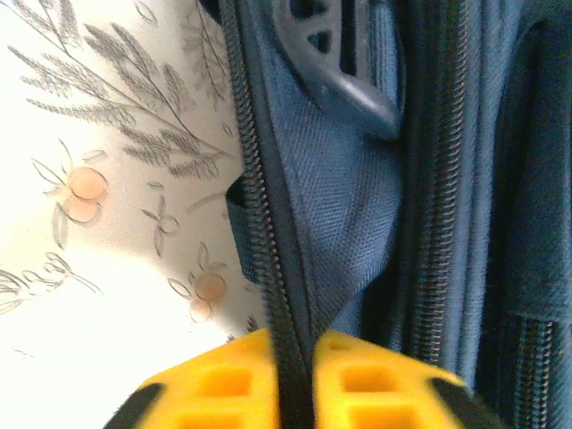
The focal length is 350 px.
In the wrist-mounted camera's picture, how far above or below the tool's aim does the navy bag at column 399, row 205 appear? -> 3 centimetres up
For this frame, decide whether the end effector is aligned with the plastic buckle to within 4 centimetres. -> no
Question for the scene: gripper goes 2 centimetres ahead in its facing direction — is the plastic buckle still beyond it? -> yes
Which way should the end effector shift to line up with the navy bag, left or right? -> right
